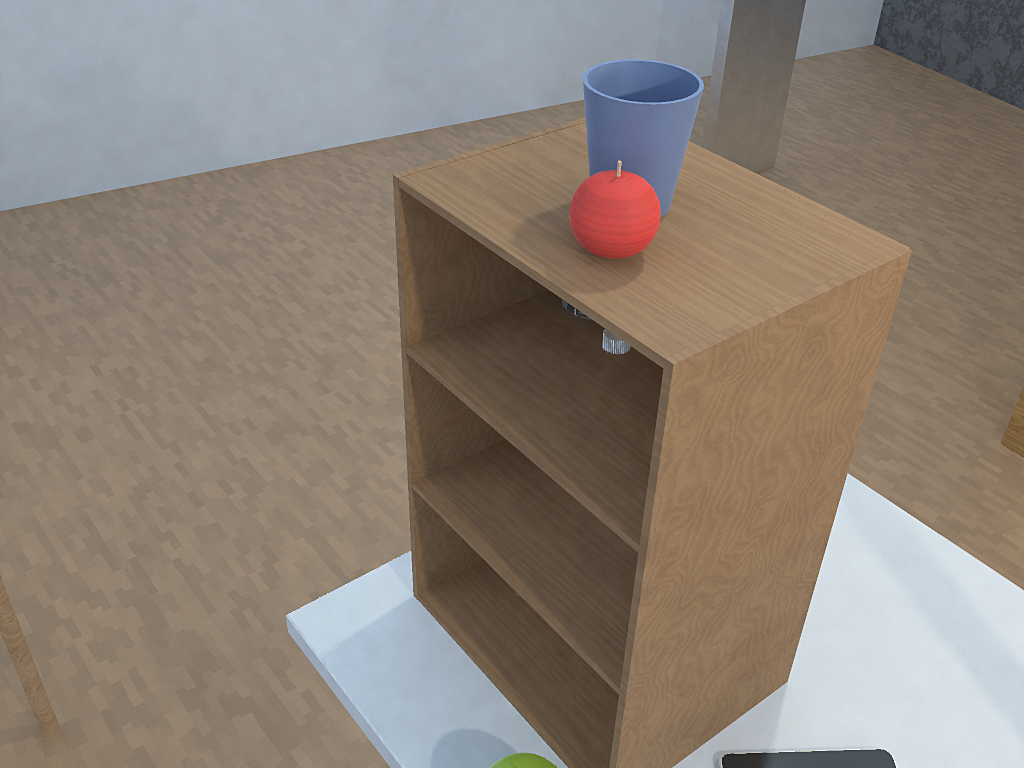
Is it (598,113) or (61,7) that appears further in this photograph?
(61,7)

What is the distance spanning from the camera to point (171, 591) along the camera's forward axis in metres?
1.950

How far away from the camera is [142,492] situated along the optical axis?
85.06 inches

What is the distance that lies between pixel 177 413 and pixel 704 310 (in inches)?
75.80

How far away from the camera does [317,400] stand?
7.937 feet

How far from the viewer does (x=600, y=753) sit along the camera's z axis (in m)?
0.935

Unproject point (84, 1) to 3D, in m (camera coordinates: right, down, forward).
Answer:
(-1.186, -1.061, 2.911)

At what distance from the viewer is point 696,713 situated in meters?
0.905

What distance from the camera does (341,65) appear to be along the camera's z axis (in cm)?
337.4

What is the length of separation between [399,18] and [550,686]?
283.1 centimetres

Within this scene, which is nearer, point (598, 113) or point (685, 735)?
point (598, 113)

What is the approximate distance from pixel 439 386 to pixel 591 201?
31.5 centimetres

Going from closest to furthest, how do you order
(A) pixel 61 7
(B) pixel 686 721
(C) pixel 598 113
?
(C) pixel 598 113 → (B) pixel 686 721 → (A) pixel 61 7

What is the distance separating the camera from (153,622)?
189.1 centimetres

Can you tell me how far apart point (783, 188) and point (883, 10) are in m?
4.071

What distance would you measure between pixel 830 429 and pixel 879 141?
10.439 ft

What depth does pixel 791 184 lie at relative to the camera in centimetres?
337.5

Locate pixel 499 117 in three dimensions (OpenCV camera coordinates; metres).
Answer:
(-0.045, -0.953, 3.752)

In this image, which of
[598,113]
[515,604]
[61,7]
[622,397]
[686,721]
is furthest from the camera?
[61,7]

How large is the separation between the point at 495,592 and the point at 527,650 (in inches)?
3.17

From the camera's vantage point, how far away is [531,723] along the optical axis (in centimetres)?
96.1

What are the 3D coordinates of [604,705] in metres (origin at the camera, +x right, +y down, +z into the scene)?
(0.086, 0.299, 0.976)
